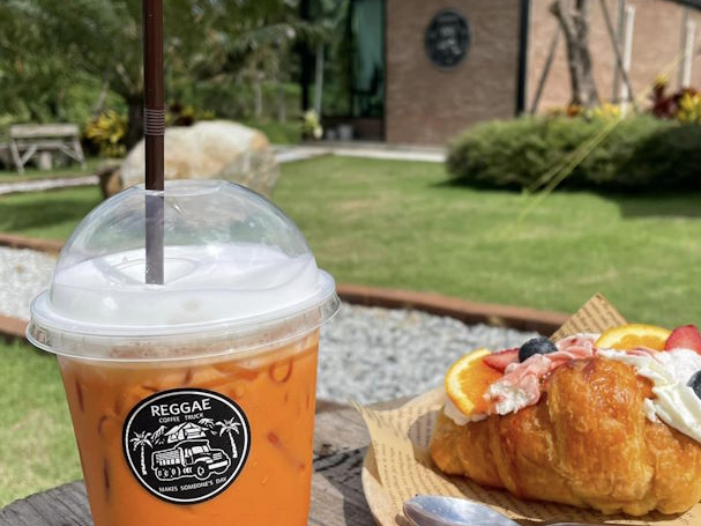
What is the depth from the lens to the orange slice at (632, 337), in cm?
38.6
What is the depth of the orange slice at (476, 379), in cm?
36.7
